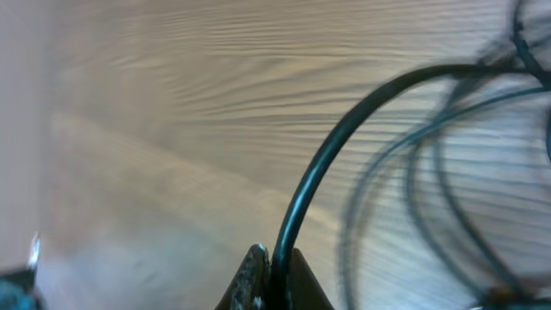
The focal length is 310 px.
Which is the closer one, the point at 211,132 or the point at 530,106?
the point at 530,106

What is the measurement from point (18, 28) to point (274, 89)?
0.682 m

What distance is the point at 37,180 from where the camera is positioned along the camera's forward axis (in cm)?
73.0

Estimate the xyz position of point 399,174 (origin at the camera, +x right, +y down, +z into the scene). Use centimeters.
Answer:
(8.5, 1.3, 21.0)

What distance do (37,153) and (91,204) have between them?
0.962 feet

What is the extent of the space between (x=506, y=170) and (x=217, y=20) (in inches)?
11.83

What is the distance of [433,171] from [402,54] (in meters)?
0.082

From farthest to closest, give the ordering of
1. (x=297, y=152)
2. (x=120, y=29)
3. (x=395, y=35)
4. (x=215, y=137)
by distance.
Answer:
(x=120, y=29)
(x=215, y=137)
(x=297, y=152)
(x=395, y=35)

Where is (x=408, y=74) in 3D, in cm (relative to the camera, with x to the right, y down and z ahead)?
(9.0, -5.5, 20.7)

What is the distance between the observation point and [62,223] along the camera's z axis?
0.645 metres

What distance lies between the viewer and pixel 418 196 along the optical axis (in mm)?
202

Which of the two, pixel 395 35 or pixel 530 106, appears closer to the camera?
pixel 530 106

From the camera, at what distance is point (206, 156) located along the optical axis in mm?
345

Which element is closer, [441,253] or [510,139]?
[510,139]

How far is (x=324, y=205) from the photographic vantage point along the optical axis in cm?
24.8

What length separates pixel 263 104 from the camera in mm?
292

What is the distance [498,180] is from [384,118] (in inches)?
3.09

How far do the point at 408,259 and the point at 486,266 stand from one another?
0.045m

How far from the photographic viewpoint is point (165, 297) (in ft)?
1.292

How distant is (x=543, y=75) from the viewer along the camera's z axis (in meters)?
0.161

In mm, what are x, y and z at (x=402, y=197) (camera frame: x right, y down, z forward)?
(86, 29, 209)

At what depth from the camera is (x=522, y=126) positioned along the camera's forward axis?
16.7 centimetres

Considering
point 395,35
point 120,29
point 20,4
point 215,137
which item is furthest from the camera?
point 20,4
